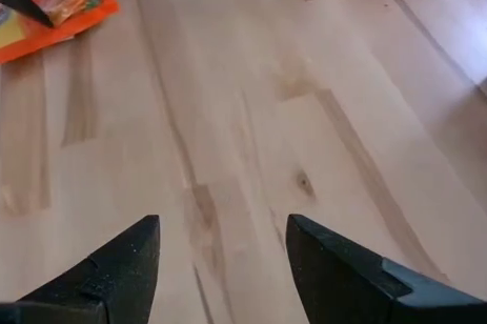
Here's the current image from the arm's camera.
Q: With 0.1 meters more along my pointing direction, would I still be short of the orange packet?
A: yep
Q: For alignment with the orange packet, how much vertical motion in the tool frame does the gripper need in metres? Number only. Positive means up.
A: 0.088
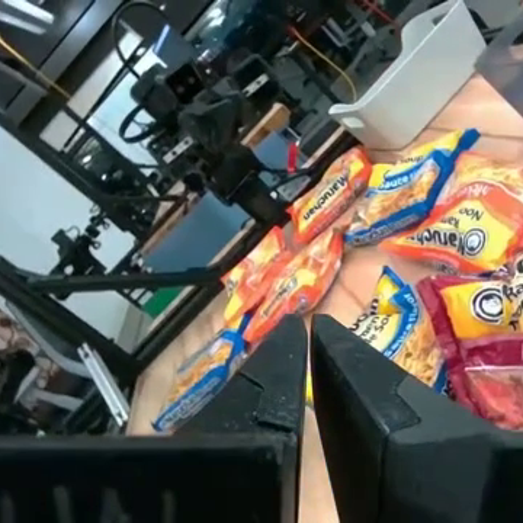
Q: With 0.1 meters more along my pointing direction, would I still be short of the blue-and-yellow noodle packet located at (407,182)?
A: yep
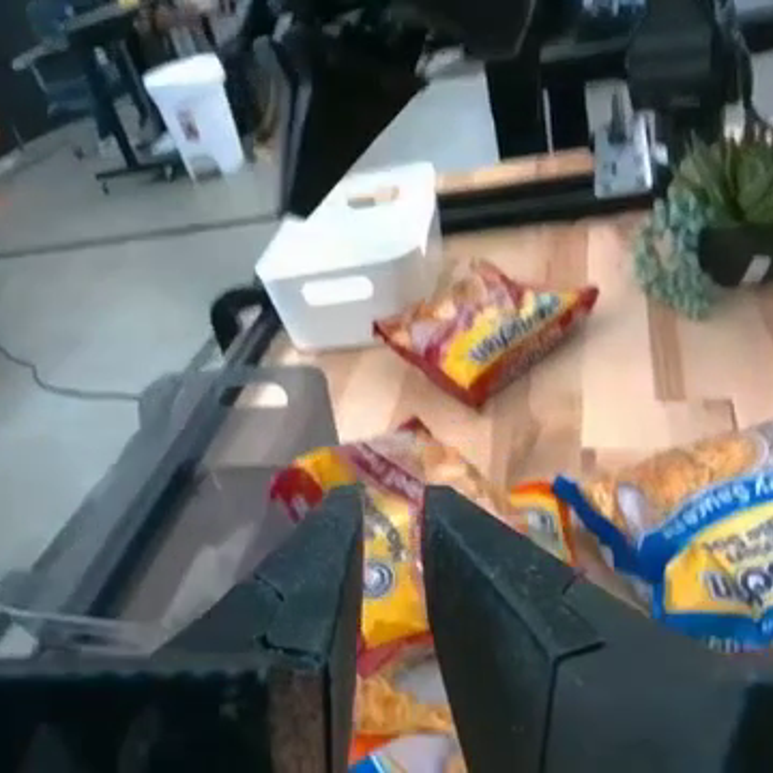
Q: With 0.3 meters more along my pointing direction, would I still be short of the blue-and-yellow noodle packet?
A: nope
